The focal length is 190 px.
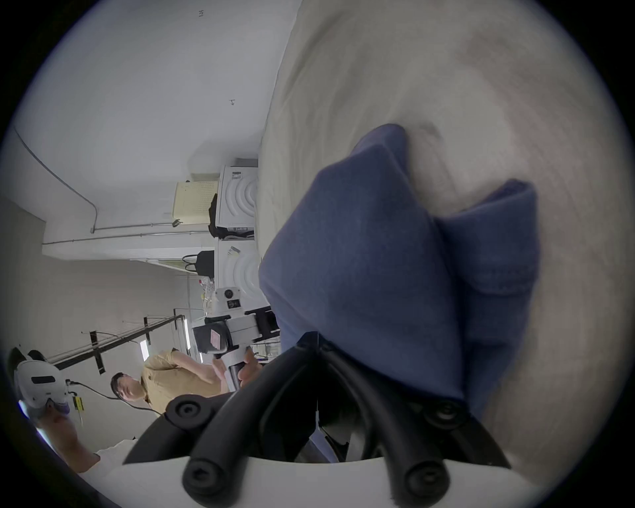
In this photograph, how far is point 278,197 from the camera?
39.4 centimetres

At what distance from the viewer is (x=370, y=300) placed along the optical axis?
2.75 inches

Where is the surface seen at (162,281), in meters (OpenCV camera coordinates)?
(-3.316, 0.582, 3.094)

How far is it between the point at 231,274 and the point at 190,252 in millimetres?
1144

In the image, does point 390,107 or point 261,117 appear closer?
point 390,107

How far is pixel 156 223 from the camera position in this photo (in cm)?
172.4

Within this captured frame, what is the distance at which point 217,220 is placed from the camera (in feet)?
4.218

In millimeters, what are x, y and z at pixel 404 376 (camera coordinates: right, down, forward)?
(32, 46, 55)

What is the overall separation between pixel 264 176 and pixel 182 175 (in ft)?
4.856

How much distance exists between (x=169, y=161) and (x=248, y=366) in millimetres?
1913

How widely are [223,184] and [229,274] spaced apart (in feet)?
2.391

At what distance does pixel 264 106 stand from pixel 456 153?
1369 mm

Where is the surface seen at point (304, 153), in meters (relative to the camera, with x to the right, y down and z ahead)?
(-0.016, -0.125, 0.211)

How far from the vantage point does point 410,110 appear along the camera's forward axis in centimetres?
6.2

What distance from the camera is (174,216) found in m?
1.376

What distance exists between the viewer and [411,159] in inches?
2.81

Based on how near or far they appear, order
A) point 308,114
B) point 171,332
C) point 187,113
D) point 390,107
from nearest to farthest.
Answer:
1. point 390,107
2. point 308,114
3. point 187,113
4. point 171,332

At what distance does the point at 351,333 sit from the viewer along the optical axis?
2.96 inches

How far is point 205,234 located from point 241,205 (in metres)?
0.934

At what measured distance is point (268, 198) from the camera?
0.566 m

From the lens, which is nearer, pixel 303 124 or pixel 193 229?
pixel 303 124

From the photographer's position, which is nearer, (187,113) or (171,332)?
(187,113)

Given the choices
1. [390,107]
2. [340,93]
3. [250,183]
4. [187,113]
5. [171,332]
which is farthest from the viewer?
[171,332]
